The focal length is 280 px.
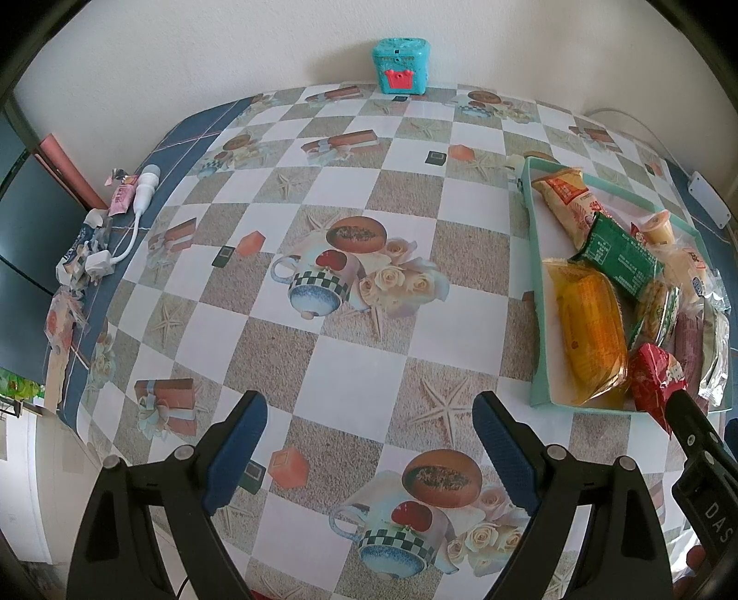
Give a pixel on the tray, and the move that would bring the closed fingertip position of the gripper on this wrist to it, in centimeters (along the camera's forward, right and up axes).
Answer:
(544,323), offset (2.8, 11.5, 3.0)

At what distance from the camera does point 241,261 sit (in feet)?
0.814

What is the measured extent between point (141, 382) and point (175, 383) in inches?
2.27

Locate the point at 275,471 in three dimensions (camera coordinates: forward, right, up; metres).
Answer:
(0.173, -0.065, -0.110)

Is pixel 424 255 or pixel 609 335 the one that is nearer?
pixel 609 335

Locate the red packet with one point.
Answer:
(653, 376)

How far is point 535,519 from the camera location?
4.4 cm

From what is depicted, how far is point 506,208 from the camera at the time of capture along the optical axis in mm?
230

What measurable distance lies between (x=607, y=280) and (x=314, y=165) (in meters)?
0.309

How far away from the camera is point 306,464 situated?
6.82 inches

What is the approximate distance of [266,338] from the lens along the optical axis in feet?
0.702

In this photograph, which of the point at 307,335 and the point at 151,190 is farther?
the point at 151,190

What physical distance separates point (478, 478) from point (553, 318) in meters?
0.129

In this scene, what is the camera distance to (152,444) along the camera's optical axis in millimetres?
190

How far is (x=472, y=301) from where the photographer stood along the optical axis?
0.202 meters

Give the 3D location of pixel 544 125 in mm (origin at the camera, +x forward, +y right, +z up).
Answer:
(281, 256, 278)

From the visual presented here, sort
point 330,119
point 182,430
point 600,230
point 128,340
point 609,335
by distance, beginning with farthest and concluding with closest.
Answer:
point 330,119
point 128,340
point 182,430
point 600,230
point 609,335

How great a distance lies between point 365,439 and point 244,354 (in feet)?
0.380

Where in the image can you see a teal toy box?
(402,67)

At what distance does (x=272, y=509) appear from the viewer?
6.33 inches
